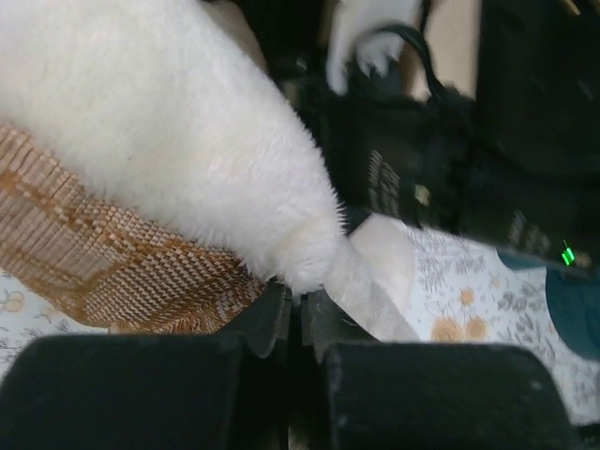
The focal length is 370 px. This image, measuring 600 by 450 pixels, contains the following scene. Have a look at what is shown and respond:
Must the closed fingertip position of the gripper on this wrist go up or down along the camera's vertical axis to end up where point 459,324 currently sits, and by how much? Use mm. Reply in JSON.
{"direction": "down", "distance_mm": 88}

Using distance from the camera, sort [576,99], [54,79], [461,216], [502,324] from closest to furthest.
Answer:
[576,99], [54,79], [461,216], [502,324]

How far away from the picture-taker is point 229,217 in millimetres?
120

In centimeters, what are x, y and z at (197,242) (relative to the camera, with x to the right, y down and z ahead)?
(-3.5, 0.5, 12.4)

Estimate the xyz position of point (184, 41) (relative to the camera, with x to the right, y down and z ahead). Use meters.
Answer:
(-0.037, -0.059, 0.115)

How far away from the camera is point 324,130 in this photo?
0.158 meters

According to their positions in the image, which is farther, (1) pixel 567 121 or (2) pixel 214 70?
(2) pixel 214 70

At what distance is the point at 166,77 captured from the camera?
0.115m

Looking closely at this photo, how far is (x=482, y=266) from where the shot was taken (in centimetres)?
42.9

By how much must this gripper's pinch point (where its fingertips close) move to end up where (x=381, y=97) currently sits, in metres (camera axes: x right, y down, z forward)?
(0.038, -0.078, 0.014)

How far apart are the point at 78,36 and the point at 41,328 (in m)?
0.256

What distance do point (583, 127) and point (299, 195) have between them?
80mm

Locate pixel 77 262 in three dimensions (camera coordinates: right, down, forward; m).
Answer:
(-0.078, 0.012, 0.127)

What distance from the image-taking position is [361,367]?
32mm

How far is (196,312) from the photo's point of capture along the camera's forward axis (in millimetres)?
142

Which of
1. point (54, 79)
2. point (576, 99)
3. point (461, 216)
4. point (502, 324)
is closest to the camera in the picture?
point (576, 99)

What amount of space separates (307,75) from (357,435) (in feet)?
0.483

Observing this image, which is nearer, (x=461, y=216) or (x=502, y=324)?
(x=461, y=216)

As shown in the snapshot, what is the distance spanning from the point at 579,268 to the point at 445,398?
0.125 m

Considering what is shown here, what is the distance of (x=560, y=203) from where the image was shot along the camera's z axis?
119 millimetres

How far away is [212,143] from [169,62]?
2.8 cm

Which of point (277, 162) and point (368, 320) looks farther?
point (368, 320)

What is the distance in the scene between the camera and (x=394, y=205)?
16.0 centimetres

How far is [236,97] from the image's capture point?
0.393 ft

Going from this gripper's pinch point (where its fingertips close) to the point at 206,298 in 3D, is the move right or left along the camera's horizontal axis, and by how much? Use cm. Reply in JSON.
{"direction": "left", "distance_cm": 3.4}

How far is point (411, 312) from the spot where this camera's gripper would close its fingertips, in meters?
0.274

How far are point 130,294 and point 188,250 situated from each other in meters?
0.031
